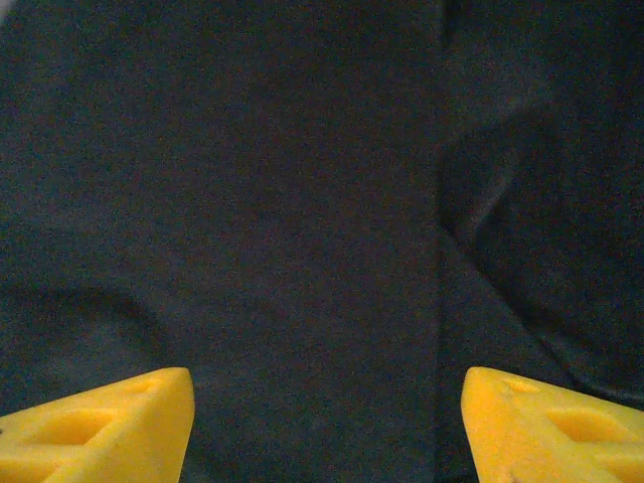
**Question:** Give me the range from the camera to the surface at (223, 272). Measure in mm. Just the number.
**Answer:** 146

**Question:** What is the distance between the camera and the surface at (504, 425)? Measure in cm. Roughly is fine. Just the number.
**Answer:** 7

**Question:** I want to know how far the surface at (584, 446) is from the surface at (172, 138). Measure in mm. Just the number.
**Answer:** 137

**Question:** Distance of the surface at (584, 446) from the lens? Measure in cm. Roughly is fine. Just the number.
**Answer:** 6

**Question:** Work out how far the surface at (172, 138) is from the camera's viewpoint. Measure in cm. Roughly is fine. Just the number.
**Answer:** 14

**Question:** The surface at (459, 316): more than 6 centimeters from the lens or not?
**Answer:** yes

